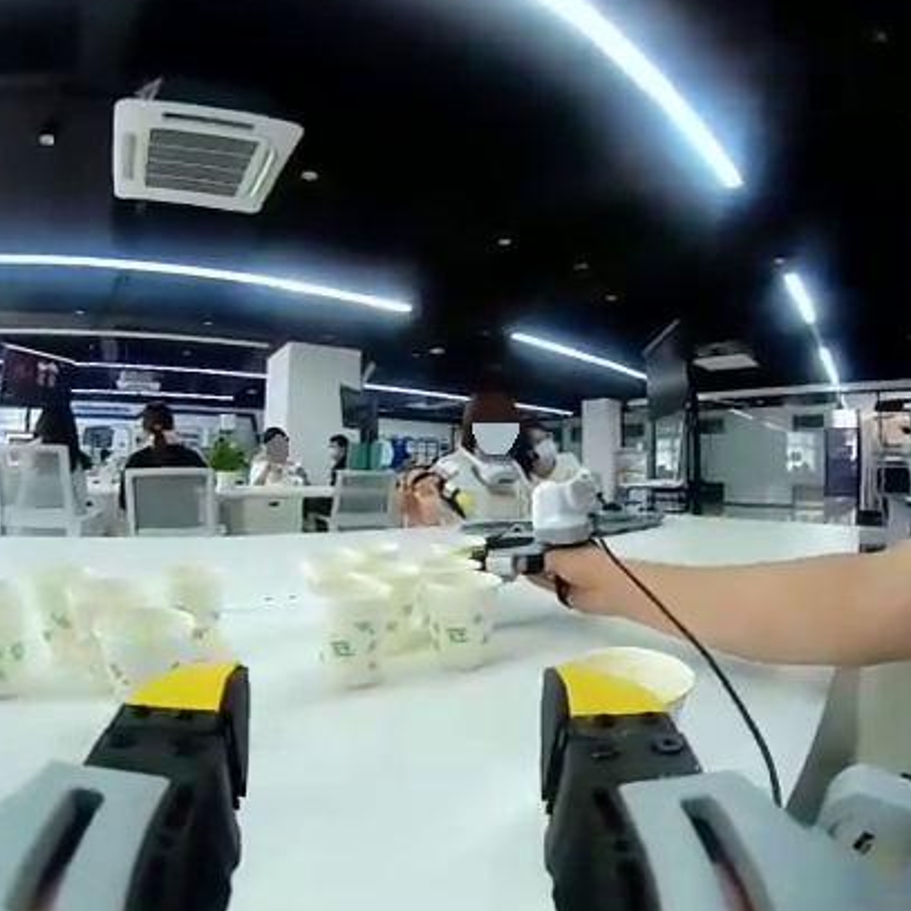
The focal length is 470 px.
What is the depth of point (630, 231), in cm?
291.0
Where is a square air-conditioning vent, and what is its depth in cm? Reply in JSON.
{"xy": [180, 153], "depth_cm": 184.6}
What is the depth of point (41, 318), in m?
4.160
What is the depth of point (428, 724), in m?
0.303
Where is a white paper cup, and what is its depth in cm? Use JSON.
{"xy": [459, 600], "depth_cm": 39.2}
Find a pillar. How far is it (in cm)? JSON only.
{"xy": [310, 374], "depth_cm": 593.3}
